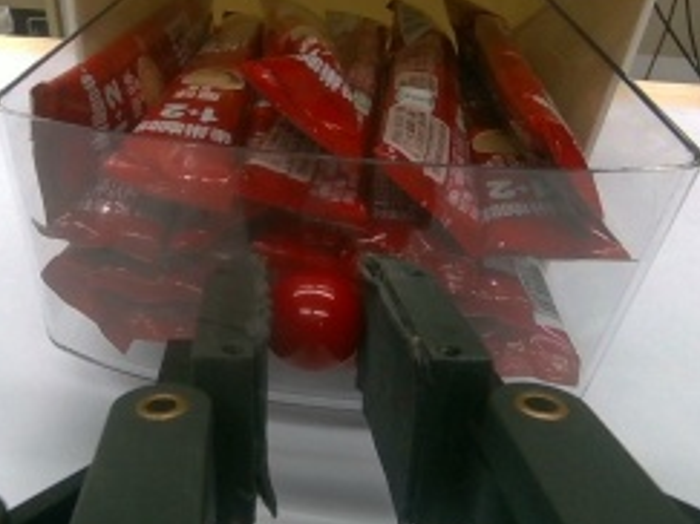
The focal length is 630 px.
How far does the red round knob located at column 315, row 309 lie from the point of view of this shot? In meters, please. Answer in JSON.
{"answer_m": 0.086}

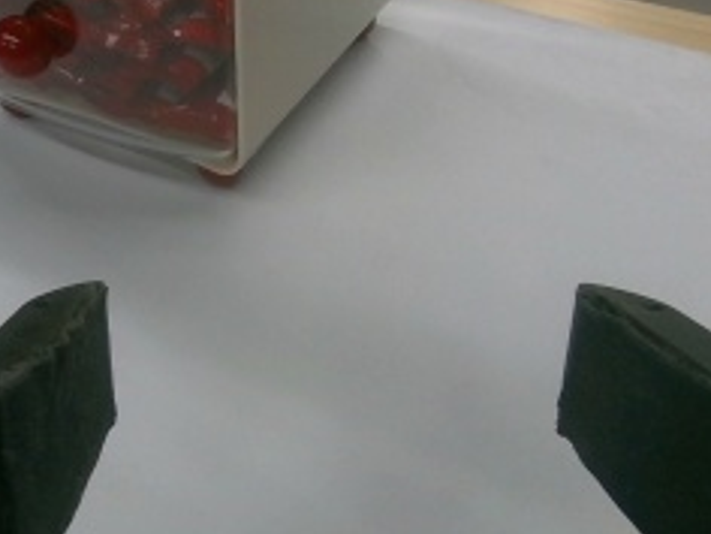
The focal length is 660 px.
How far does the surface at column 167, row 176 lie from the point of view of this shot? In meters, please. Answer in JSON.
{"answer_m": 0.231}

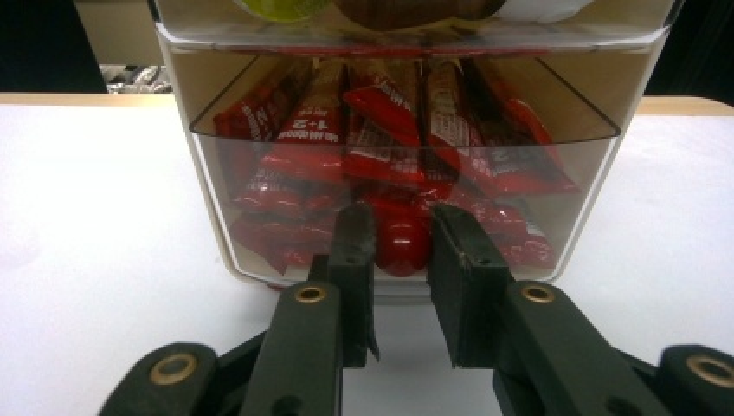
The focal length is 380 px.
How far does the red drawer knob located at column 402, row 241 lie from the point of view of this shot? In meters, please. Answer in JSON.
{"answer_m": 0.084}

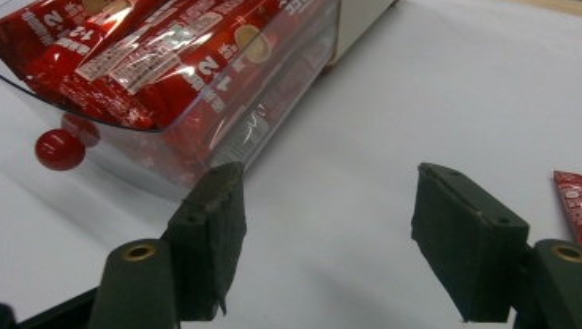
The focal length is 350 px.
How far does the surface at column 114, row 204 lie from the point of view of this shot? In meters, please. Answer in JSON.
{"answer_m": 0.164}

